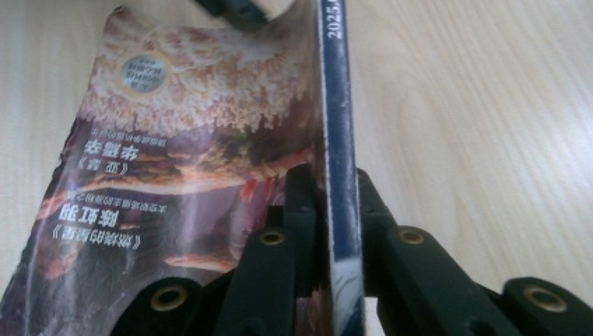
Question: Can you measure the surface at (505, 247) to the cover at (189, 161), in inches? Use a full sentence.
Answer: Between the surface at (505, 247) and the cover at (189, 161), the distance is 6.7 inches.

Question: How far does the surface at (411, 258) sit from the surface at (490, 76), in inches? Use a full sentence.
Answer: The estimated distance from the surface at (411, 258) to the surface at (490, 76) is 7.1 inches.

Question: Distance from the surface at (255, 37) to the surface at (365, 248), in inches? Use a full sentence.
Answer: The surface at (365, 248) and the surface at (255, 37) are 5.9 inches apart.

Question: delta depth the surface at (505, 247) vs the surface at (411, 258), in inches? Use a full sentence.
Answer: Measured from the camera, the surface at (505, 247) sits behind the surface at (411, 258) by 3.8 inches.

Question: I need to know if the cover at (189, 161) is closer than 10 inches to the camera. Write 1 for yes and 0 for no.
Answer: 1

